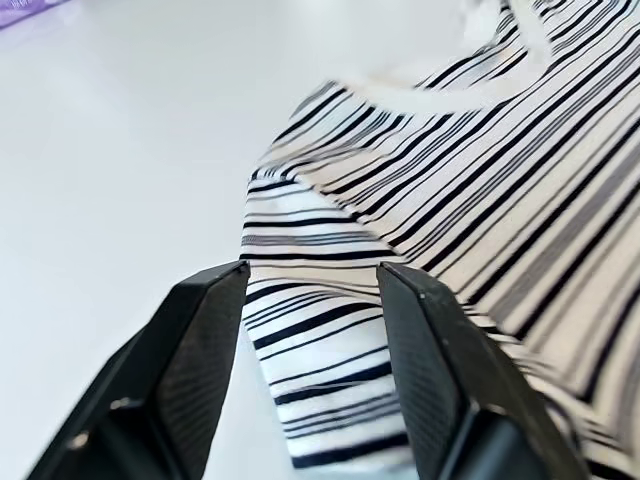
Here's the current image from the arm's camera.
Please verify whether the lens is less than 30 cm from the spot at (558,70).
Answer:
Yes
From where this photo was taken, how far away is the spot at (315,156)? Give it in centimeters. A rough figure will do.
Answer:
Around 17 cm
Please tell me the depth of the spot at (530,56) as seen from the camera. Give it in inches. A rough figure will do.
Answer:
Around 8 in
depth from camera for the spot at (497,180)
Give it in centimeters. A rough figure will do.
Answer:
Around 15 cm
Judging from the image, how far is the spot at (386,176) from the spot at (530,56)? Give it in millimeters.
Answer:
Around 137 mm
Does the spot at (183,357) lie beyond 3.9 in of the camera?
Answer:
No
